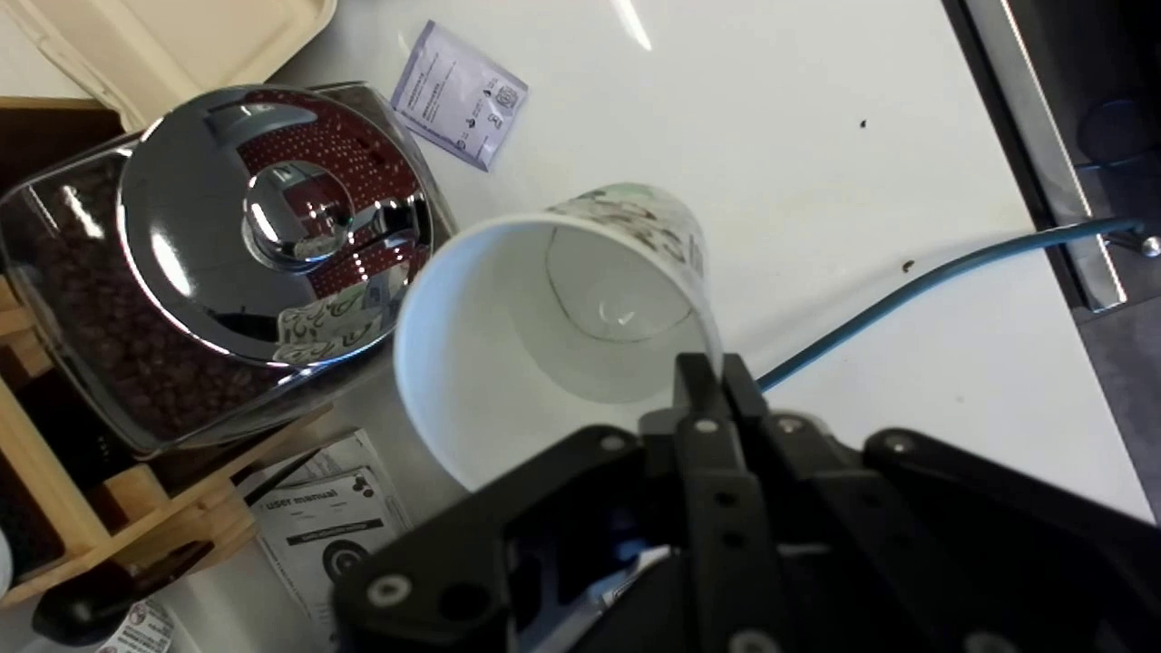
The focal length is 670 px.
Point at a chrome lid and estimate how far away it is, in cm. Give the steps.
Pixel: (272, 202)
Endpoints: (212, 348), (327, 99)
Span in pixels = sqrt((327 - 212)**2 + (348 - 99)**2) = 274 px
True span ~ 12.7 cm
Distance = focal length * true span / span in pixels = 670 * 12.7 / 274 = 31.1 cm
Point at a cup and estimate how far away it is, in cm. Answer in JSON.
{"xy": [554, 314], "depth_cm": 25.3}
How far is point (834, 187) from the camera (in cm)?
37.9
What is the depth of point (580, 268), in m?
0.258
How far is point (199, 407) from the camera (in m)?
0.312
